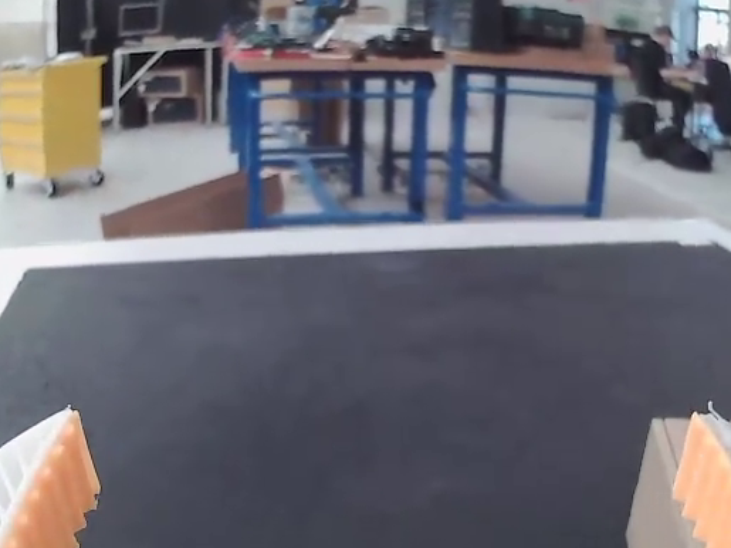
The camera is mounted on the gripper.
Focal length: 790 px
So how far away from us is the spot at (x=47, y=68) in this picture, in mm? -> 4754 millimetres
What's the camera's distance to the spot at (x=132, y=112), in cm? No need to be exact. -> 809 centimetres
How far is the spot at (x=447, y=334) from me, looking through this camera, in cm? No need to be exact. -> 76 centimetres
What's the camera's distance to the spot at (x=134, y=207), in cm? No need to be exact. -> 305 centimetres
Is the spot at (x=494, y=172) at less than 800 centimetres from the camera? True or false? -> true
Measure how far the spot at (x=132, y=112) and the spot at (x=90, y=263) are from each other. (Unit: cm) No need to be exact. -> 767 centimetres
